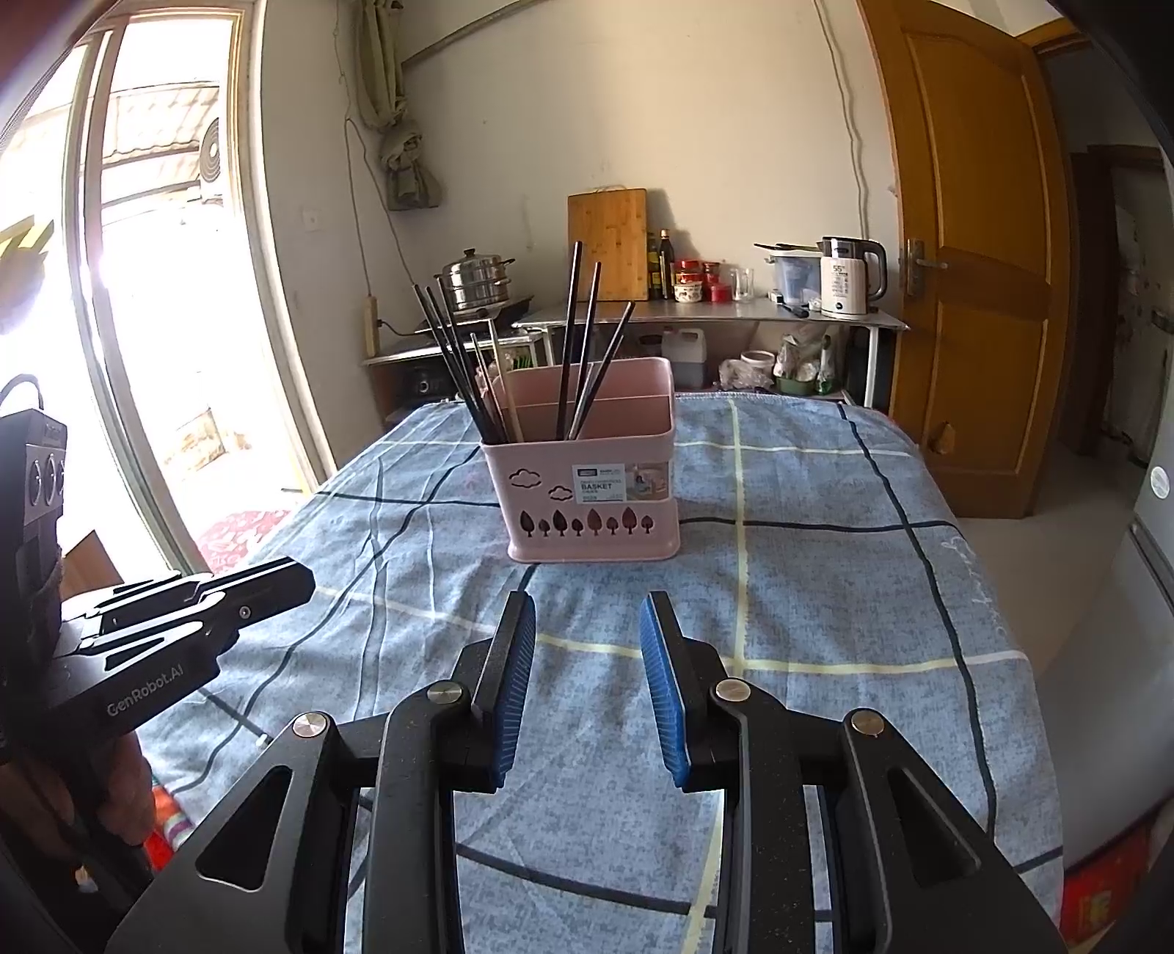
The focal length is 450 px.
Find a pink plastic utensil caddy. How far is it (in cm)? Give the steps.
Location: (593, 498)
Edge pixels: (489, 464), (672, 458)
Size in pixels = √((672 - 489)² + (464 - 458)²) = 183 px
Physical size ≈ 13.9 cm
Distance = focal length · physical size / size in pixels = 450 · 13.9 / 183 = 34.2 cm
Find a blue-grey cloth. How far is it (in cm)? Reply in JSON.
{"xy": [825, 568], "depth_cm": 31.5}
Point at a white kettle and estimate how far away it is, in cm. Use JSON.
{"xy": [845, 293], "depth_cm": 101.5}
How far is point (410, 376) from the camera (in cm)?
167.3
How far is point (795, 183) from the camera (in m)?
1.216
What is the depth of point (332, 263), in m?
1.287
